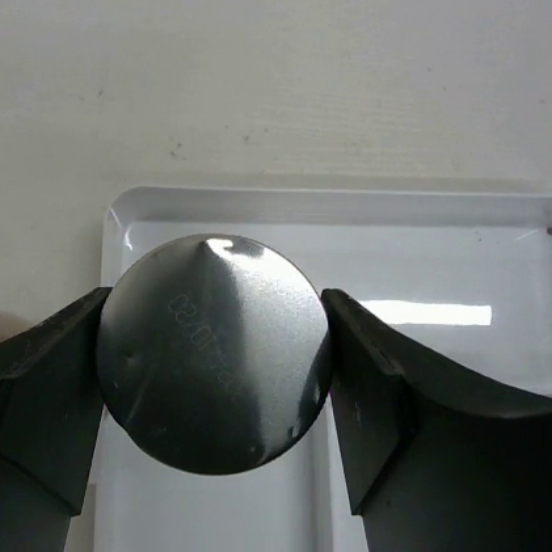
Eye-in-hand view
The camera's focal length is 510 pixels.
[INFO] the tray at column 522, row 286 offset from gripper (L/R): right by 0.170 m
